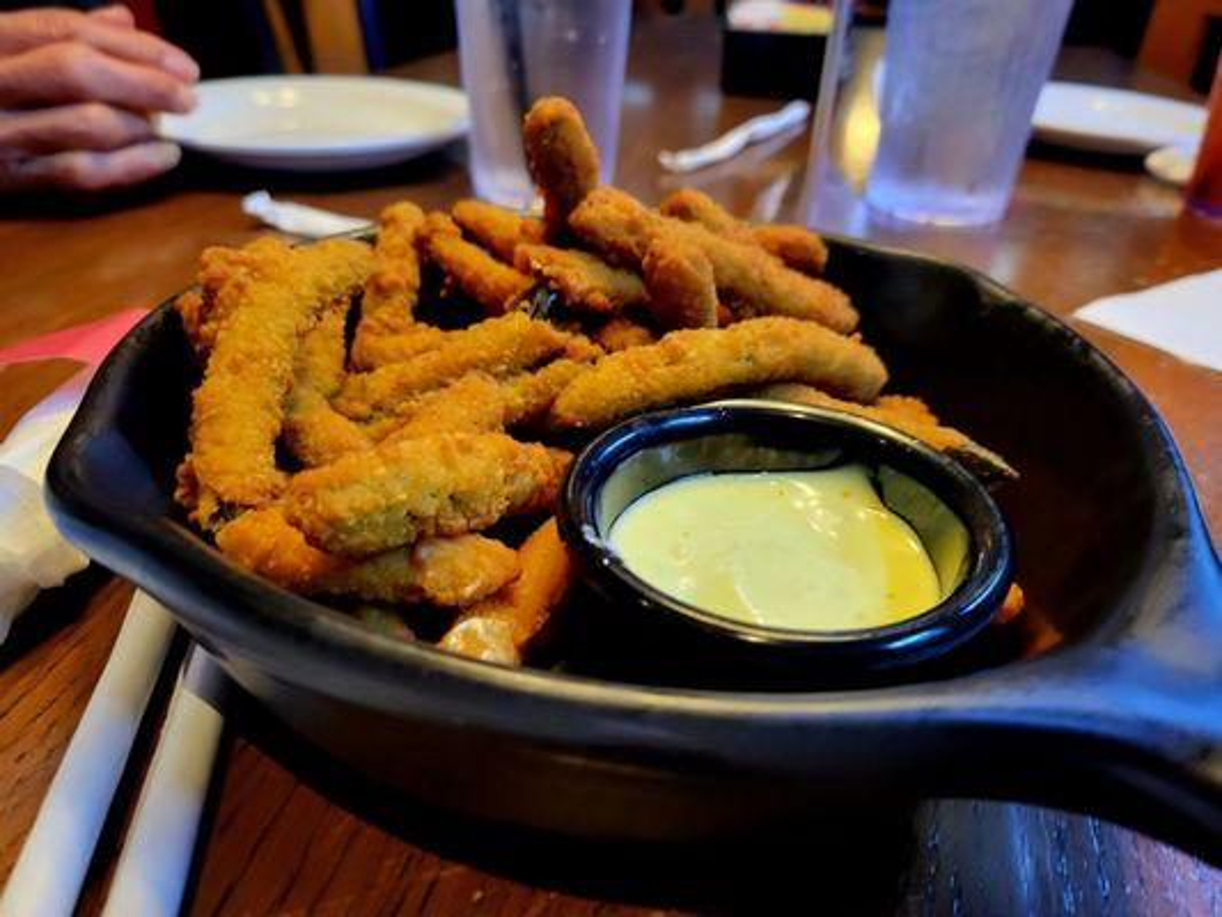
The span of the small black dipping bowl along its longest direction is 7.6 centimetres.
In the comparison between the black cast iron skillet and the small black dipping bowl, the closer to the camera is the black cast iron skillet.
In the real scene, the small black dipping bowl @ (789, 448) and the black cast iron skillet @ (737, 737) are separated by 8.2 centimetres, point to point.
